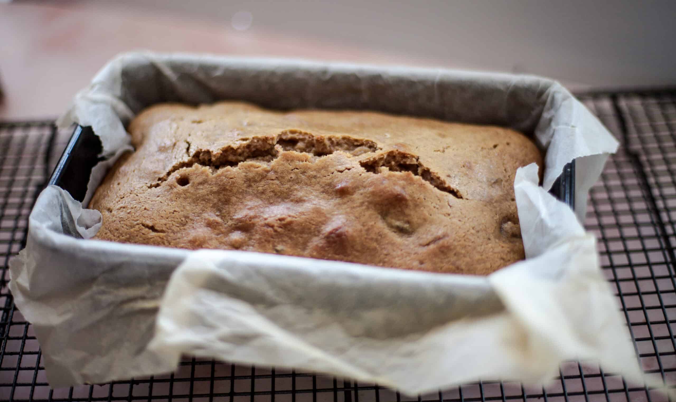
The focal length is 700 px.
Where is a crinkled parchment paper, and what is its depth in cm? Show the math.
Pixel: (318, 295)
Endpoints: (10, 266), (592, 247)
Size in the image = √((592 - 10)² + (266 - 247)²) = 582 px
Real size ≈ 22.9 cm
Distance from the camera = focal length × real size / size in the image = 700 × 22.9 / 582 = 27.5 cm
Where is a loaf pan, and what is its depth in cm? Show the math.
Pixel: (89, 158)
Endpoints: (61, 162), (572, 186)
Size in the image = √((572 - 61)² + (186 - 162)²) = 512 px
Real size ≈ 24.2 cm
Distance from the camera = focal length × real size / size in the image = 700 × 24.2 / 512 = 33.1 cm
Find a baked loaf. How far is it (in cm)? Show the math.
Pixel: (319, 186)
Endpoints: (106, 176), (512, 196)
Size in the image = √((512 - 106)² + (196 - 176)²) = 406 px
Real size ≈ 18.6 cm
Distance from the camera = focal length × real size / size in the image = 700 × 18.6 / 406 = 32.1 cm
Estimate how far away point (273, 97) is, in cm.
38.1
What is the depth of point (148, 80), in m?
0.38
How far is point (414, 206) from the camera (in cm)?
31.0
